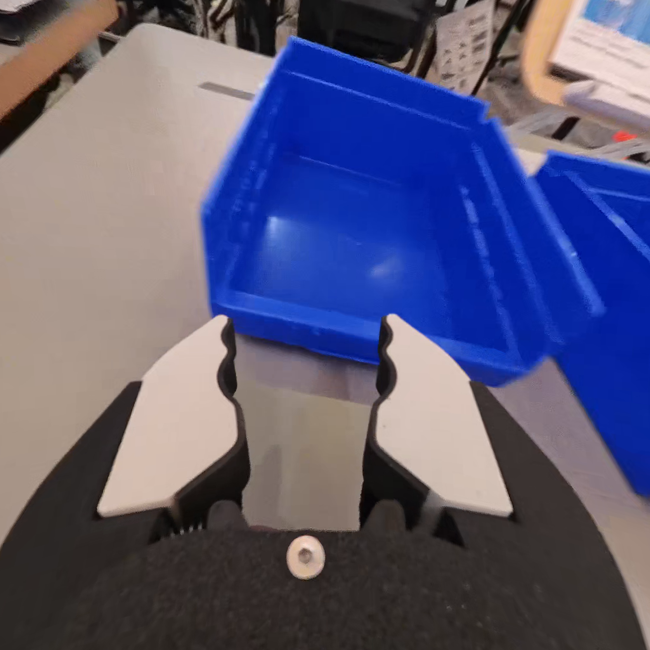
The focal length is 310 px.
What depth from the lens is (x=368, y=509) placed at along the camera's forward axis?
0.592ft

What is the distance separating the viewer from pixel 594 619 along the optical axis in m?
0.046

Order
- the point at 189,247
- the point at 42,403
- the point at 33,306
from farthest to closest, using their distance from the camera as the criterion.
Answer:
1. the point at 189,247
2. the point at 33,306
3. the point at 42,403

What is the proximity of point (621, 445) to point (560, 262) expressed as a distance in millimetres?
155

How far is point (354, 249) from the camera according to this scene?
313mm

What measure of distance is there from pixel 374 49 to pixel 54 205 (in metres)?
1.899

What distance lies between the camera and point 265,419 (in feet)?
0.644

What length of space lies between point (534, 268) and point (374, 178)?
0.240m

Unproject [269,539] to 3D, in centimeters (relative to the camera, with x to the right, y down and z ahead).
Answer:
(-0.9, 3.5, 4.9)

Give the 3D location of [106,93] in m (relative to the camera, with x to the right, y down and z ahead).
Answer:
(-0.253, -0.266, 0.362)

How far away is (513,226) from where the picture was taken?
10.05 inches

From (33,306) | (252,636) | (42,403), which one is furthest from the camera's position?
(33,306)

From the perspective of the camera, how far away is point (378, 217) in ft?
1.166

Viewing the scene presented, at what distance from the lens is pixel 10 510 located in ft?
0.453

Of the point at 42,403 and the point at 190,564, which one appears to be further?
the point at 42,403

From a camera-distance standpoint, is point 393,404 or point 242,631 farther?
point 393,404

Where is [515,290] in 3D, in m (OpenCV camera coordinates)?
(0.134, -0.024, 0.231)

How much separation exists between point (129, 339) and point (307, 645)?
8.31 inches

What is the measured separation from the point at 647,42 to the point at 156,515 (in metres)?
0.563

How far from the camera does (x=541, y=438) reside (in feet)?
0.801

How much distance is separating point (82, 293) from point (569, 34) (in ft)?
1.651

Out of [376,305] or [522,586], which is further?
[376,305]

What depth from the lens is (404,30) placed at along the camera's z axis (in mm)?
1544
